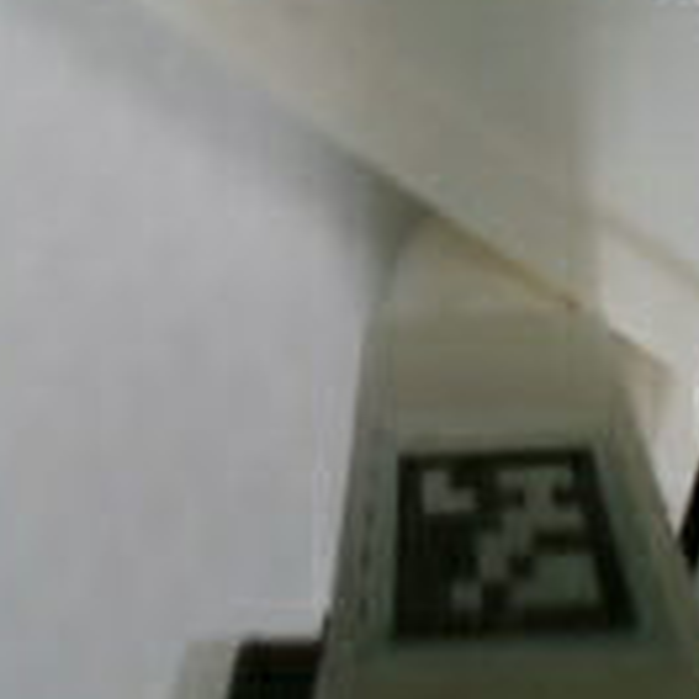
Quick one: the surface at x=685, y=97 or the surface at x=103, y=415, which is farther out from the camera? Answer in JSON. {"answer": "surface at x=103, y=415"}
In three-dimensional space, how far apart are the surface at x=29, y=304 and the surface at x=378, y=50, in inches? Answer in JSON. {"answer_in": 2.7}
depth of the surface at x=29, y=304
Give it in inches. Answer in JSON. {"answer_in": 5.5}
Say which is more distant from the camera: the surface at x=368, y=240 or the surface at x=426, y=13. Answer in JSON. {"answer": "surface at x=368, y=240"}
Say the depth of the surface at x=378, y=50. Give it in inches. Answer in JSON. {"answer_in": 3.9}
